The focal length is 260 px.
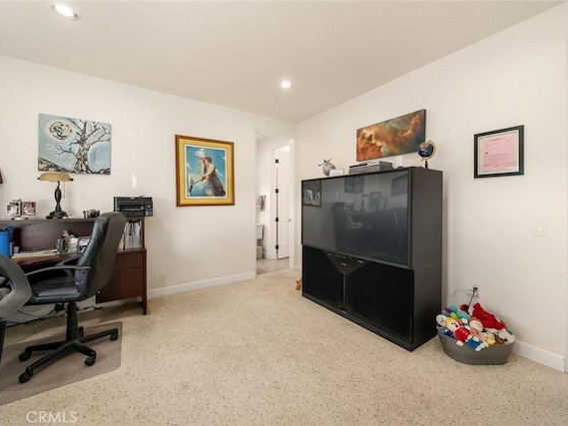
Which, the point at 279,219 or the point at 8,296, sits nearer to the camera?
the point at 8,296

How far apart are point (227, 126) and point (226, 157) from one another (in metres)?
0.45

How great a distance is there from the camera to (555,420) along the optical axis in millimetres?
1443

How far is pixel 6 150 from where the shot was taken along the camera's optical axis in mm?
2461

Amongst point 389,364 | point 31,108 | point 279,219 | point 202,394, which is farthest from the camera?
point 279,219

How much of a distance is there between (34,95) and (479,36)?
4176 mm

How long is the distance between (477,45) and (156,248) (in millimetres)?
3939

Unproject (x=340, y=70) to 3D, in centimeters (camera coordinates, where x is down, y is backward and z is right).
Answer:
(-150, -275, 60)

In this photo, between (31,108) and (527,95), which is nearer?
(527,95)

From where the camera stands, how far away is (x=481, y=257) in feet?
7.49

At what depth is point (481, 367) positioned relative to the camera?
6.26 feet

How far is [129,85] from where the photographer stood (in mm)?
3061

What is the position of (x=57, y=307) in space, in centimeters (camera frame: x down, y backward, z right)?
(99, -269, -238)

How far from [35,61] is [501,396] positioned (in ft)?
15.5

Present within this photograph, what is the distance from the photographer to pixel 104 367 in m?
1.88

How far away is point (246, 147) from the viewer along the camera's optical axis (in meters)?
3.96

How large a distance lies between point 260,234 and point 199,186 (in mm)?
2441

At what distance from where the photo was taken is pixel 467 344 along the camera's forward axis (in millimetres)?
1927

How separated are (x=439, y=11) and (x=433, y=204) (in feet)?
4.79

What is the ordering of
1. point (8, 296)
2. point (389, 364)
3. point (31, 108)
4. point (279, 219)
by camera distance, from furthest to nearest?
point (279, 219) > point (31, 108) > point (389, 364) > point (8, 296)

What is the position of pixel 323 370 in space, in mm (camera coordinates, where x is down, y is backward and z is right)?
(1131, -1869, 284)

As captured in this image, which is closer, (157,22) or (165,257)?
(157,22)

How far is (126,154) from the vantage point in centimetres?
306
